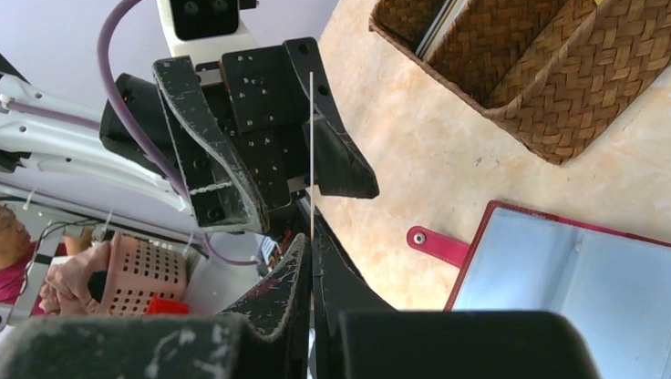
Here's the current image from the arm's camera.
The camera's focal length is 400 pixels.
Query: Find the real distance, not the image one, between the spot at pixel (618, 71) and the spot at pixel (390, 128).
Result: 25.5 centimeters.
Query: depth of the spot at pixel (614, 40)
Result: 22.4 centimeters.
Query: From the camera's point of view, which is nearer: the spot at pixel (529, 177) or the spot at pixel (618, 71)?
Result: The spot at pixel (618, 71).
Query: Tell me the distance from the viewpoint to the spot at pixel (300, 148).
Result: 25.8 centimeters.
